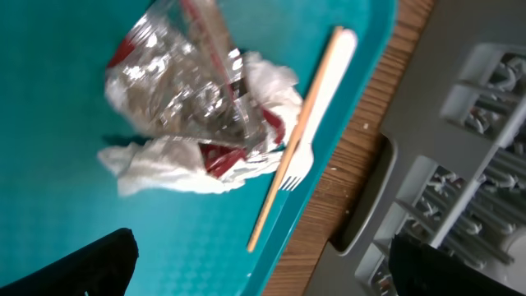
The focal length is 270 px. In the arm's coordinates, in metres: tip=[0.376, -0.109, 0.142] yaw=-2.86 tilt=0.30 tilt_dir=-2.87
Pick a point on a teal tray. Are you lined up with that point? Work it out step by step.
Teal tray: pixel (62, 209)
Spot straight below the gripper: (220, 136)
Gap right in the image: about -0.129 m
Gap up in the image: about -0.073 m
Image right, in the arm's axes = (cos(yaw), sin(yaw)) = (cos(-2.86), sin(-2.86)) = (-0.961, -0.278)
Image up, in the arm's axes = (-sin(yaw), cos(yaw)) = (0.278, -0.961)
Move = gap right * image right + gap up * image up = -0.129 * (-0.961, -0.278) + (-0.073) * (0.278, -0.961) = (0.104, 0.106) m
Target = tip + move = (0.376, -0.109) + (0.104, 0.106) = (0.480, -0.003) m
Distance to move = sqrt(0.104^2 + 0.106^2) = 0.148 m
Lined up (within 0.02 m)? 0.148 >= 0.02, so no
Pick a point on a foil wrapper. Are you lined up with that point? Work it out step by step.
Foil wrapper: pixel (176, 87)
Spot straight below the gripper: (220, 136)
Gap right in the image: about -0.024 m
Gap up in the image: about 0.031 m
Image right, in the arm's axes = (cos(yaw), sin(yaw)) = (cos(-2.86), sin(-2.86)) = (-0.961, -0.278)
Image up, in the arm's axes = (-sin(yaw), cos(yaw)) = (0.278, -0.961)
Move = gap right * image right + gap up * image up = -0.024 * (-0.961, -0.278) + 0.031 * (0.278, -0.961) = (0.032, -0.023) m
Target = tip + move = (0.376, -0.109) + (0.032, -0.023) = (0.408, -0.132) m
Distance to move = sqrt(0.032^2 + (-0.023)^2) = 0.039 m
Lined up (within 0.02 m)? 0.039 >= 0.02, so no
